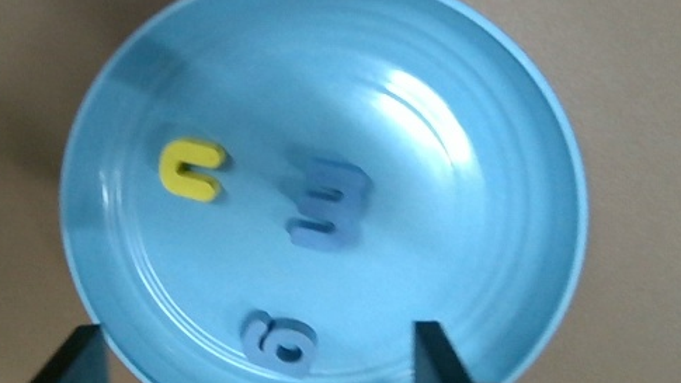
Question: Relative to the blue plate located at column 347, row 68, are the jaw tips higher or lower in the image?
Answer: lower

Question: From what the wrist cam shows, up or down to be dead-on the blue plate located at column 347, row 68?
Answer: up

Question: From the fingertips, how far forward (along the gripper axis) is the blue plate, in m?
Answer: 0.052

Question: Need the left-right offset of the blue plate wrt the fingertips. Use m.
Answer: 0.031 right

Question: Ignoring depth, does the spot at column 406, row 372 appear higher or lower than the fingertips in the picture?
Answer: lower

